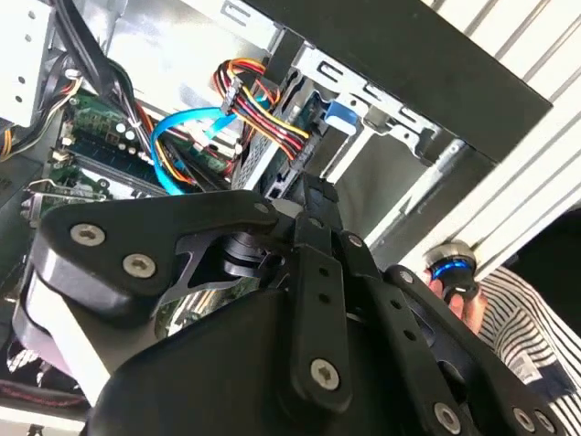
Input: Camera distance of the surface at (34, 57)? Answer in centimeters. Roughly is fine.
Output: About 16 centimeters
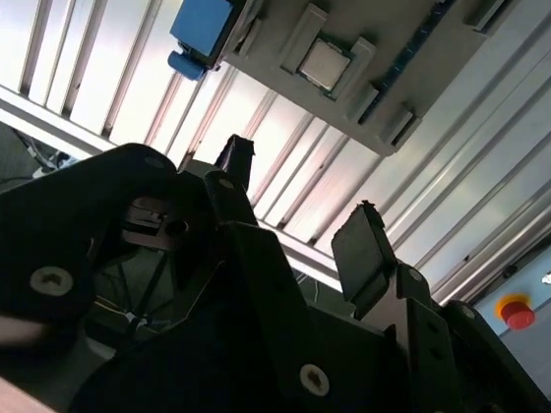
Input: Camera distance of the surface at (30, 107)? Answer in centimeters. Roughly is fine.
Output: About 37 centimeters
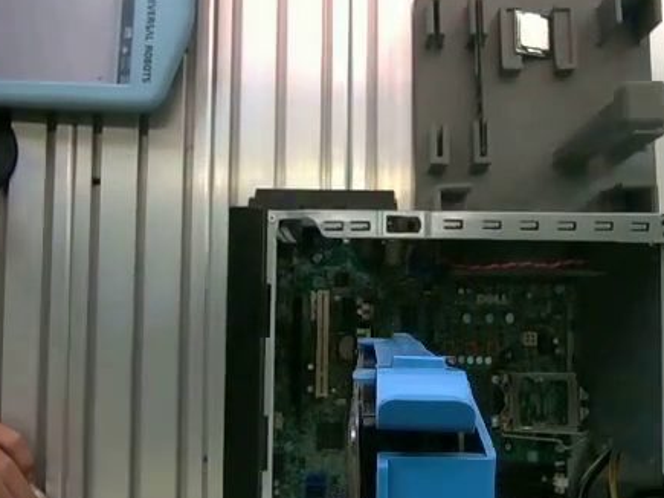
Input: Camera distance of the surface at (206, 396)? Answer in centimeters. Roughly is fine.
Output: About 52 centimeters
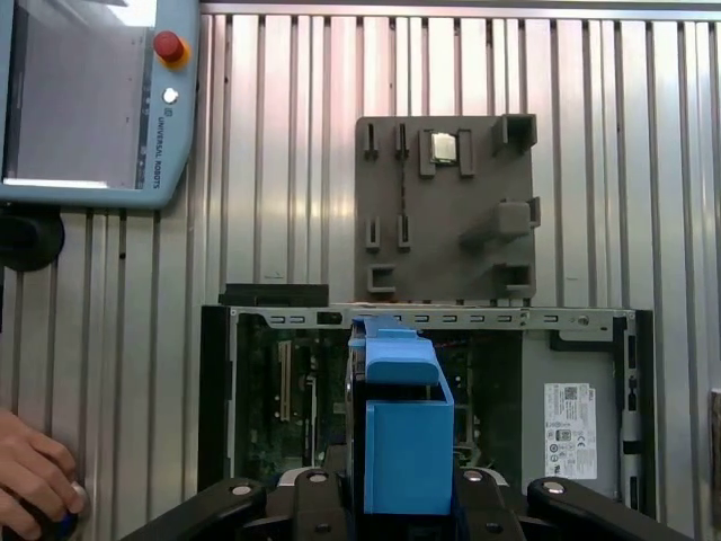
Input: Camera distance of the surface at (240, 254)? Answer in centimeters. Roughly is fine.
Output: About 53 centimeters
